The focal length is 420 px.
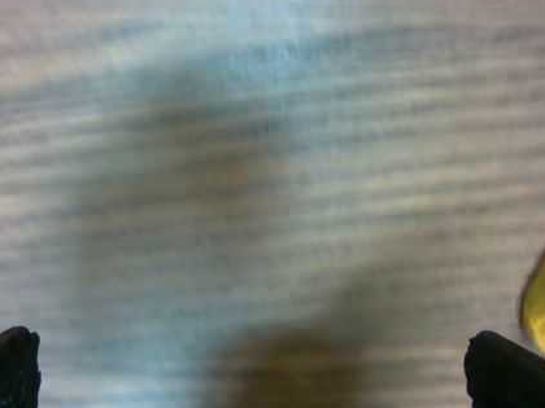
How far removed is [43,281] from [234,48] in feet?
0.34

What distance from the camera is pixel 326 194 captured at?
150 mm

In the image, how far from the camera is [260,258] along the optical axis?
15.1 cm

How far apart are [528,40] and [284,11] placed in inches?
3.46

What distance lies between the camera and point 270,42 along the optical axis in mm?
139

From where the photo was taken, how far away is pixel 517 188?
157 millimetres

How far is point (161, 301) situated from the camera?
149 mm

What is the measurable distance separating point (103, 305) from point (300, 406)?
0.08 metres

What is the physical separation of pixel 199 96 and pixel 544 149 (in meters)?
0.13

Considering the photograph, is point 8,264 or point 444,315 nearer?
point 8,264

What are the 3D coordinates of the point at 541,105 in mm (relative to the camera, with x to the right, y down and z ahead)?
(98, -36, 153)

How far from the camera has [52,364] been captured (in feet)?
0.49

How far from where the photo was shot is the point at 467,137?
0.15m

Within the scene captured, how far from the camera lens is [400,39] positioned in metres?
0.14

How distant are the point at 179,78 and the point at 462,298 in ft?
0.43

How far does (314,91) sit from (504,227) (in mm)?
88

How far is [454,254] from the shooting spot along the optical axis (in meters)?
0.16

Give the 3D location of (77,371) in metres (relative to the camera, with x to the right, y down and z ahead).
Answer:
(-0.070, 0.060, 0.150)

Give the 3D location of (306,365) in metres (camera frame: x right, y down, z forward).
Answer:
(0.013, 0.061, 0.159)
